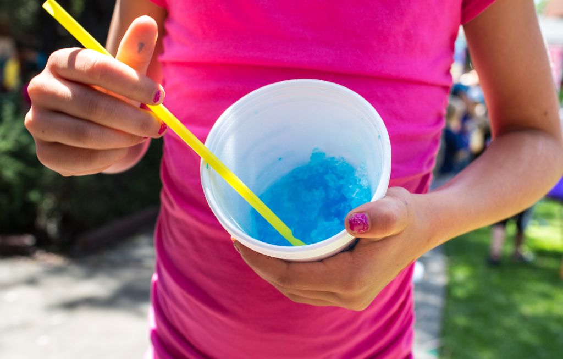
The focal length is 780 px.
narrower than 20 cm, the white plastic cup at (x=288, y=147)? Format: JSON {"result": true}
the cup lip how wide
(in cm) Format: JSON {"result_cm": 8.7}
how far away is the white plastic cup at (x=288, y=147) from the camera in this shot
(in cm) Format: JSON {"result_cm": 42.8}
